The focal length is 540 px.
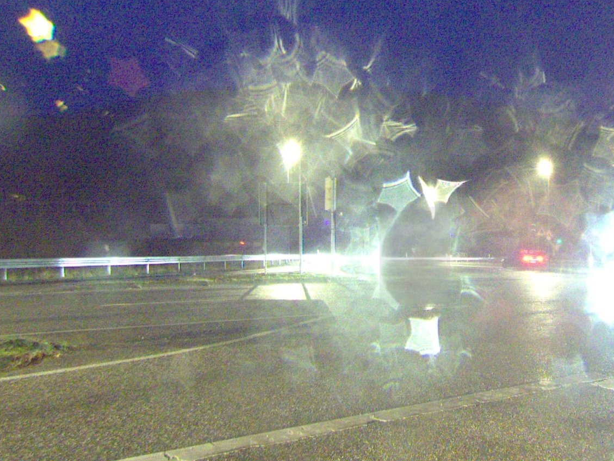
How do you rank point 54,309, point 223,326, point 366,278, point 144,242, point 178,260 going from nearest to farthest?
point 223,326
point 54,309
point 366,278
point 178,260
point 144,242

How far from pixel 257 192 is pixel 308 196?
72.5 inches

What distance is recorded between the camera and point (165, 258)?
25.1m

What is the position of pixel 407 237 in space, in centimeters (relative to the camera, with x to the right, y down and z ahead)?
(478, 32, 2517)

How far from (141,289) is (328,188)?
784 centimetres

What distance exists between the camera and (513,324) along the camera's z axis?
28.0 feet

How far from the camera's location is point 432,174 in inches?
973

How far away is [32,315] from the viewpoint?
9.43 m

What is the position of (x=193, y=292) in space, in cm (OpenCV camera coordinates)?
(-265, 140, 1293)

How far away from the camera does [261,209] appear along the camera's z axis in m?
19.7

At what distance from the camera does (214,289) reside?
545 inches

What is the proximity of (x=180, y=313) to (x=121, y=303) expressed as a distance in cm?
179

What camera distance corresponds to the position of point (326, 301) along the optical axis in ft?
36.3

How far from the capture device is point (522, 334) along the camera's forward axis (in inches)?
306

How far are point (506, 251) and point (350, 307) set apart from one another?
87.2ft

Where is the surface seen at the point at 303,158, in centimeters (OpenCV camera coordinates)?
(-11, -254, 1989)

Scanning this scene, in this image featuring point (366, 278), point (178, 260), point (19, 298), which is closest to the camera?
point (19, 298)

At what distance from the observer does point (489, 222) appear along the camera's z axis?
113 feet

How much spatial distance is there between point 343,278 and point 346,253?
39.8 metres

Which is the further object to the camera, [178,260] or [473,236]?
[178,260]

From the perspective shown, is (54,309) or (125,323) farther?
(54,309)

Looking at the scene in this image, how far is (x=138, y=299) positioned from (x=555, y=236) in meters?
43.6

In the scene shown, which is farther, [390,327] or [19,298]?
[19,298]
